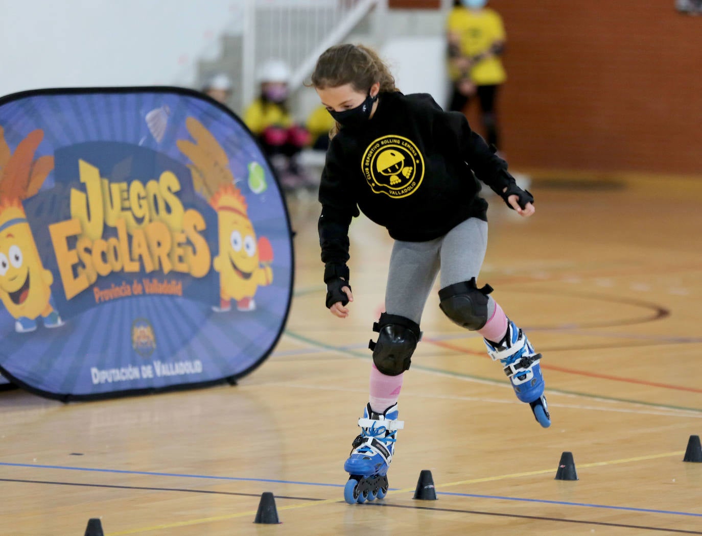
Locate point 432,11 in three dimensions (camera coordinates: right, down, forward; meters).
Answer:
(0.98, -3.08, 27.12)

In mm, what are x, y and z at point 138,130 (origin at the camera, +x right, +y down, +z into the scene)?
(-870, -562, 9259)

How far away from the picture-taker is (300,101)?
27221 millimetres

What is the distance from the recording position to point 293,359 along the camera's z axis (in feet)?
33.9

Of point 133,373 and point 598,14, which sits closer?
point 133,373

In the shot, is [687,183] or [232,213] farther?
[687,183]

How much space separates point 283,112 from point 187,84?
2271 mm

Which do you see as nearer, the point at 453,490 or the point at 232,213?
the point at 453,490

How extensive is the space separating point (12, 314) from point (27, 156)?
2.00 feet

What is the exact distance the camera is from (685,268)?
15.8m

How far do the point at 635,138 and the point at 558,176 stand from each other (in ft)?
6.46

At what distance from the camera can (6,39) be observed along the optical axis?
23.6 metres

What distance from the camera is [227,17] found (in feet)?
89.3

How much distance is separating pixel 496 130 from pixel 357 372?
17.1m

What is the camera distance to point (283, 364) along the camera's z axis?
10167 millimetres

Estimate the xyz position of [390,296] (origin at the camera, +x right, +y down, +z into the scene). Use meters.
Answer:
(0.12, 0.08, 6.63)

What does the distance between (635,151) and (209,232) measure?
19012 millimetres

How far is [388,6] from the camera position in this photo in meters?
29.6

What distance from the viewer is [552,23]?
93.6ft

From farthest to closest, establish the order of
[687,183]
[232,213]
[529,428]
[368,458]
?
[687,183] → [232,213] → [529,428] → [368,458]

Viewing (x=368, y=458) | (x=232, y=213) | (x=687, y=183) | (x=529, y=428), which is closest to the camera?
(x=368, y=458)

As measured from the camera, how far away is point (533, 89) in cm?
2929

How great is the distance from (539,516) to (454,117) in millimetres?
1311
